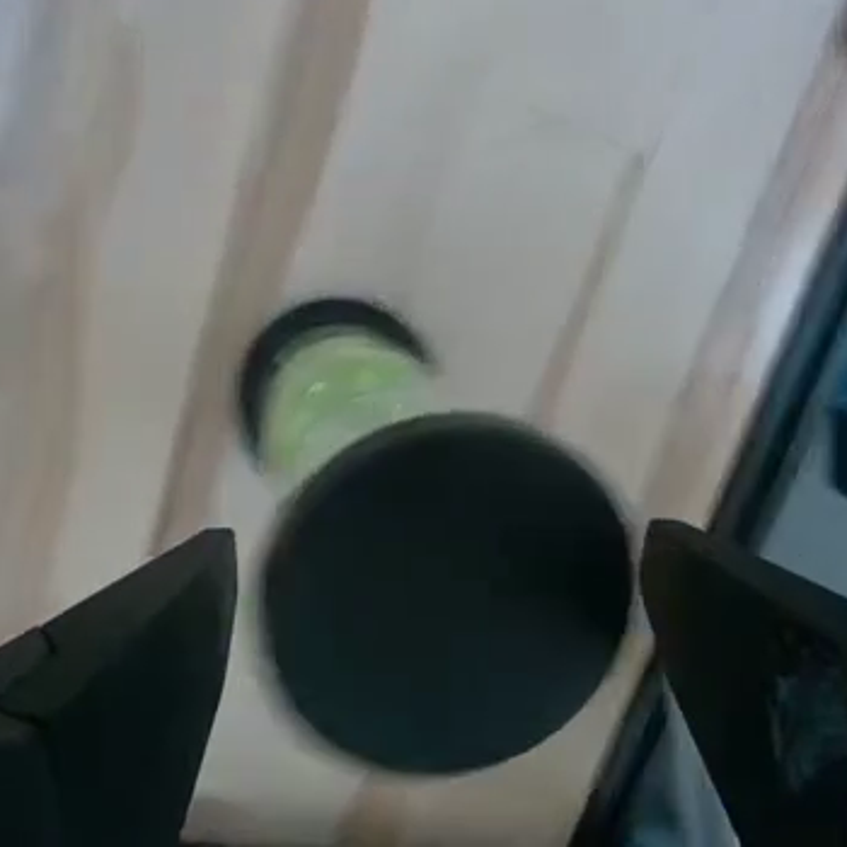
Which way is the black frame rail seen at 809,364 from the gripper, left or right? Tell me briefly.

right

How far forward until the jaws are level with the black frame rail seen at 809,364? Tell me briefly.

About 4.0 inches along the axis.

